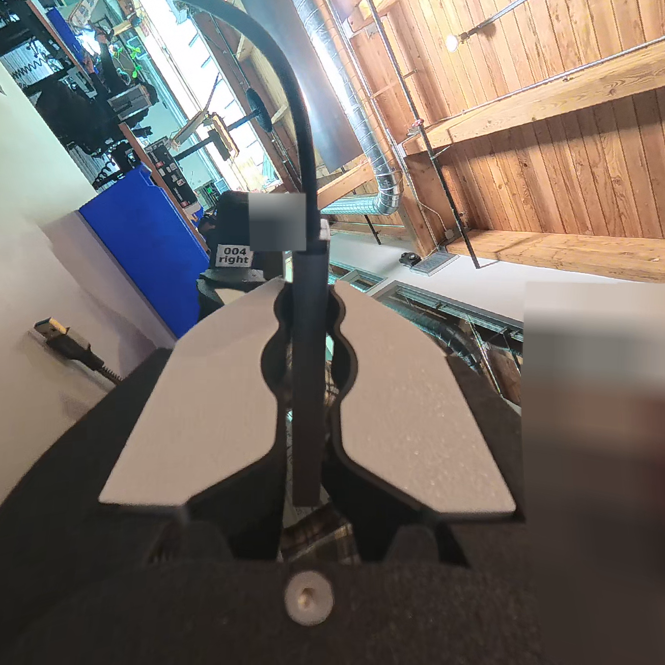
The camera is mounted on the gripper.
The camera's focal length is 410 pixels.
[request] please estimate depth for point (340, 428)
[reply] 0.077 m
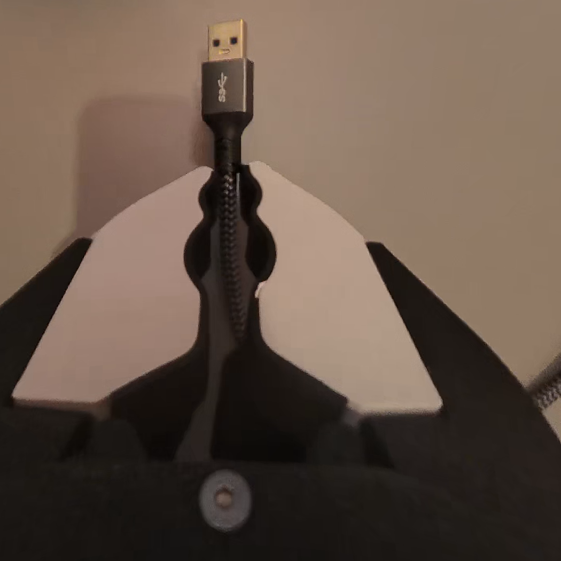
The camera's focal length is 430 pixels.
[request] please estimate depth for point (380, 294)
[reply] 0.087 m
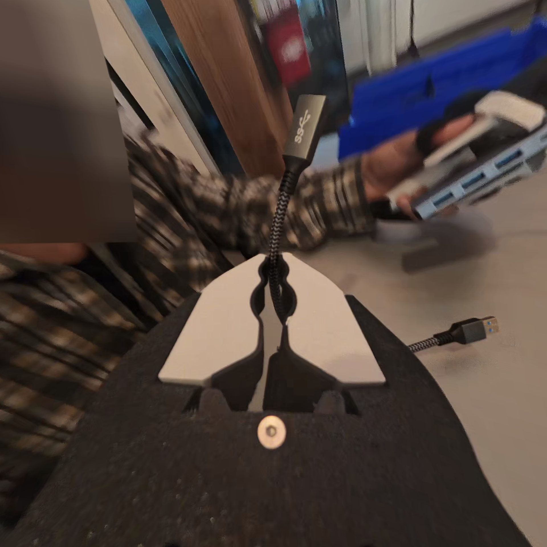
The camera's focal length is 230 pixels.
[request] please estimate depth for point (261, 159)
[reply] 0.774 m
